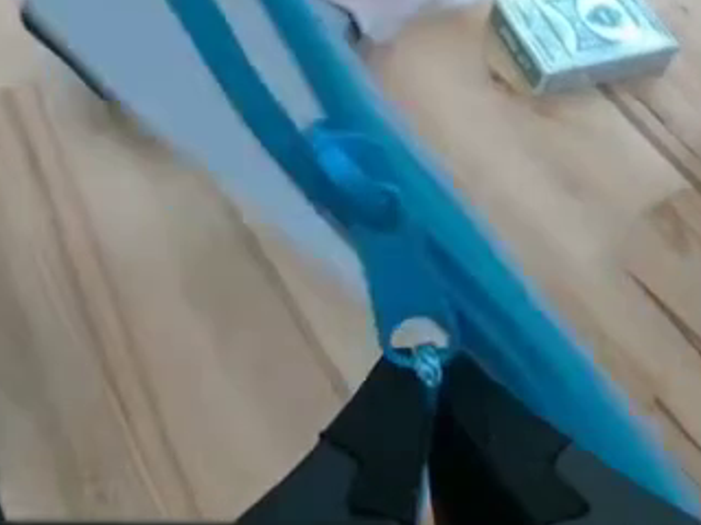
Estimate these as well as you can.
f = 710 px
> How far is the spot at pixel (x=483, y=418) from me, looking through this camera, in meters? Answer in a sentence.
Measured from the camera, the spot at pixel (x=483, y=418) is 0.080 m away.
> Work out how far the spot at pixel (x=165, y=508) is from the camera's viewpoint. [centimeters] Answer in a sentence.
In this image, the depth of the spot at pixel (x=165, y=508) is roughly 27.5 cm.
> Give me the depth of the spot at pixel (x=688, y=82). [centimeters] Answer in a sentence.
Looking through the camera, the spot at pixel (x=688, y=82) is about 42.3 cm away.
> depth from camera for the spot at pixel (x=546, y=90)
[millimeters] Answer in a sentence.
The camera sees the spot at pixel (x=546, y=90) at a depth of 401 mm.
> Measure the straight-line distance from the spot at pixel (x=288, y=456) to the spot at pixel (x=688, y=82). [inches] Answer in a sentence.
The estimated distance from the spot at pixel (x=688, y=82) to the spot at pixel (x=288, y=456) is 12.7 in.
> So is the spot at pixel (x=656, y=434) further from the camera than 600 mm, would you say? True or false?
False
